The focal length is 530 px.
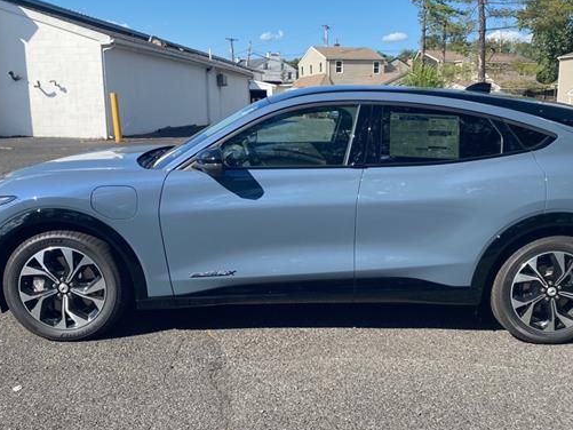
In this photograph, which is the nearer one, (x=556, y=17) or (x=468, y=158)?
(x=468, y=158)

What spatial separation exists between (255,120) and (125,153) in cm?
132

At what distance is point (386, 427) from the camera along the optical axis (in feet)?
8.72

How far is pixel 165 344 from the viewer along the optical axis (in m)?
3.57

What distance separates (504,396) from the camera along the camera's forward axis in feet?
9.48

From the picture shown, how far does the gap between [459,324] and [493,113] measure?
151cm

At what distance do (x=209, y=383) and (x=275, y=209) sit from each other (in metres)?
1.09

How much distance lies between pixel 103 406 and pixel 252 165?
163 centimetres

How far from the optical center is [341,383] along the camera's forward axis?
306cm

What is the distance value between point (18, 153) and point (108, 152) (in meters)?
11.5

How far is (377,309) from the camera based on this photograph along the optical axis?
4.08 meters

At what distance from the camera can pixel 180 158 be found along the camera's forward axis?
3.51 metres

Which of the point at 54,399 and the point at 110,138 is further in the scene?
the point at 110,138

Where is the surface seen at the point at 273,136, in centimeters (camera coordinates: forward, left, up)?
(352, 8, 52)

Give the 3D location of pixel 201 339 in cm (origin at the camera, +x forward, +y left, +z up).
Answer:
(364, 57, -84)

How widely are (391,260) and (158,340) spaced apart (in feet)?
5.40

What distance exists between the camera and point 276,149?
3.50 meters

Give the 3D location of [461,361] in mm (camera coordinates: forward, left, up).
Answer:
(3264, -1088, -913)

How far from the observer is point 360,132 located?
3434mm

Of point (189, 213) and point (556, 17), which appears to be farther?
point (556, 17)

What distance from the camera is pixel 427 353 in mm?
3372

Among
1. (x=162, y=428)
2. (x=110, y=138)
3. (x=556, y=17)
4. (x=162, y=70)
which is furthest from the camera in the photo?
(x=556, y=17)

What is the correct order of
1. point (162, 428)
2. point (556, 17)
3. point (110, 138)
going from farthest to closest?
point (556, 17)
point (110, 138)
point (162, 428)
